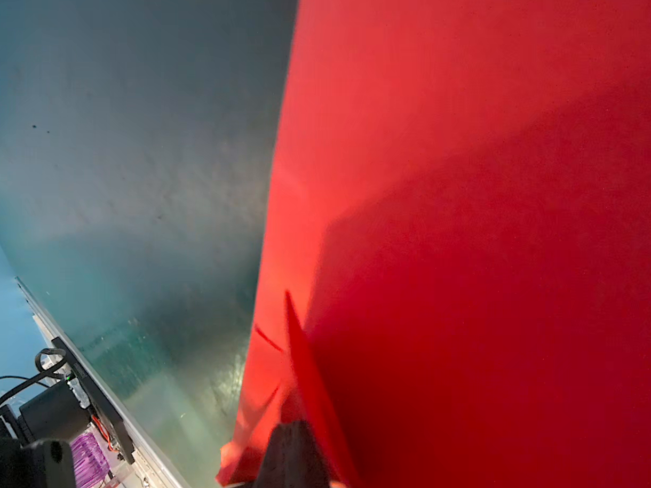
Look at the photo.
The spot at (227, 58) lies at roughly 6.1 cm from the camera.
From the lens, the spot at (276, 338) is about 8.6 cm away.
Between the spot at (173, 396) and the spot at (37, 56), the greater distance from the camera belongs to the spot at (173, 396).
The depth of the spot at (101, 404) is 34.8 cm.
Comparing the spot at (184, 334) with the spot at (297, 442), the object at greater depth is the spot at (184, 334).
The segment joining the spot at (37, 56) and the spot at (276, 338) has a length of 12.4 cm.
